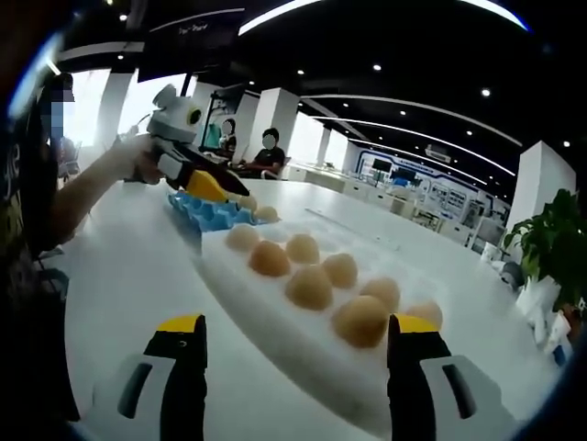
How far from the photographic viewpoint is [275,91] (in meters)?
3.875

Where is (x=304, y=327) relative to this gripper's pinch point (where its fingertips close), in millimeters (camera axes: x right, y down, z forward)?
(-6, 17, 1)

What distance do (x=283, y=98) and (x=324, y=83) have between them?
110.7 cm

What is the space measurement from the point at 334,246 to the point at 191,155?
254 mm

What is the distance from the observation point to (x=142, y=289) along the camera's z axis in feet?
0.482

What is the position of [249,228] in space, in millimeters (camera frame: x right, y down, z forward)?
(-56, 0, 227)

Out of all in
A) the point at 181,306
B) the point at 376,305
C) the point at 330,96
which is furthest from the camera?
the point at 330,96

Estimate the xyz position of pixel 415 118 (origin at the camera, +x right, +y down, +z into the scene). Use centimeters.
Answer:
(294.1, -269.9, 357.0)

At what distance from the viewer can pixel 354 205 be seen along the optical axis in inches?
34.07

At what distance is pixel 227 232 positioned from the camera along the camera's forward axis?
0.240 m

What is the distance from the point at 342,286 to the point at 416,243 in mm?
491

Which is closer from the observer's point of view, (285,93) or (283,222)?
(283,222)

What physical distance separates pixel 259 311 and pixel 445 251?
2.200ft

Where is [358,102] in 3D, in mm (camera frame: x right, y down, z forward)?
(1568, -3224, 4042)

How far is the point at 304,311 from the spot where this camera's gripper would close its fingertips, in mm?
20

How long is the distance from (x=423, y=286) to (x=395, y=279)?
4.6 cm

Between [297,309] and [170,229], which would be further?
[170,229]

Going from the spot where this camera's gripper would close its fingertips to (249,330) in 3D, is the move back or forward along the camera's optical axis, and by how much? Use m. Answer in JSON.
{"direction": "forward", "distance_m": 0.021}

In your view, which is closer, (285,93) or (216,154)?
(216,154)

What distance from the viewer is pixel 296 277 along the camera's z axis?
165 mm

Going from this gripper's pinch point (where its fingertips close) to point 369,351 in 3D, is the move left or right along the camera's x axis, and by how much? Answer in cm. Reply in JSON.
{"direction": "right", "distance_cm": 3.9}

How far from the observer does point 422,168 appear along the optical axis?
19.298ft

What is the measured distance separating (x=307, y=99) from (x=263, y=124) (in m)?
1.770

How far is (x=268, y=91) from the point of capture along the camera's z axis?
4.001 meters

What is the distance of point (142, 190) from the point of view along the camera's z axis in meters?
0.431

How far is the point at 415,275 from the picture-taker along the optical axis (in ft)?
0.802

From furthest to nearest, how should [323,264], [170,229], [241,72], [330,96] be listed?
[330,96] → [241,72] → [170,229] → [323,264]
